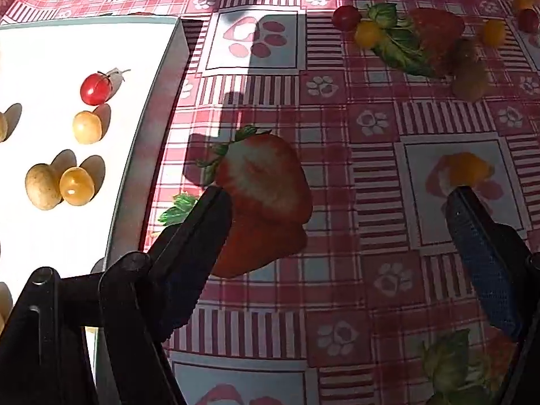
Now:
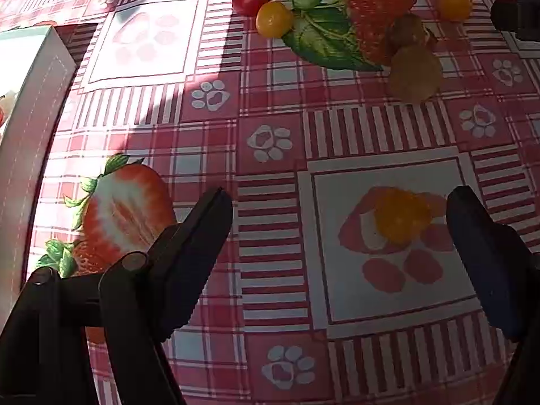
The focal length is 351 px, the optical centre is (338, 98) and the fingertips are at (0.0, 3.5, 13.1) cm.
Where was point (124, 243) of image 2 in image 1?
[259, 194]
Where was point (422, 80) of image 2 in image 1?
[476, 86]
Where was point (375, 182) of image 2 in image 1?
[446, 152]
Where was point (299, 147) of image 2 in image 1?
[393, 126]
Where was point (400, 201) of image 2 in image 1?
[463, 164]
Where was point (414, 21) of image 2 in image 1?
[469, 45]
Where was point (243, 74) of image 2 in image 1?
[346, 72]
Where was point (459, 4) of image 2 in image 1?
[496, 34]
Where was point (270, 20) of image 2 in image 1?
[367, 35]
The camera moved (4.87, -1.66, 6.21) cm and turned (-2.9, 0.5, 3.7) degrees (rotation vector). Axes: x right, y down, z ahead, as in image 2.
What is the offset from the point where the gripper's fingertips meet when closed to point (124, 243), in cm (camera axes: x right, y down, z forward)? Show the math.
In image 1: (259, 194)
Lens distortion: too large to triangulate
Estimated depth: about 11.8 cm
Right of the camera: about -9.0 cm
Down from the camera: about 6.1 cm
From the fingertips = (right, down, depth) - fingertips = (-9.0, 6.1, 11.8) - (0.0, 3.5, 13.1) = (-9.0, 2.6, -1.3) cm
Between the fingers? no
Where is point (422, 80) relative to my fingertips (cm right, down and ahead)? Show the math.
In image 1: (476, 86)
Lens distortion: too large to triangulate
Estimated depth: about 14.8 cm
Right of the camera = (x - centre x) * depth / focal length = (422 - 338) * 14.8 / 351 = 3.5 cm
Down from the camera = (y - centre y) * depth / focal length = (80 - 98) * 14.8 / 351 = -0.8 cm
From the fingertips = (right, down, depth) - fingertips = (3.5, -0.8, 14.8) - (0.0, 3.5, 13.1) = (3.5, -4.3, 1.7) cm
Between the fingers? no
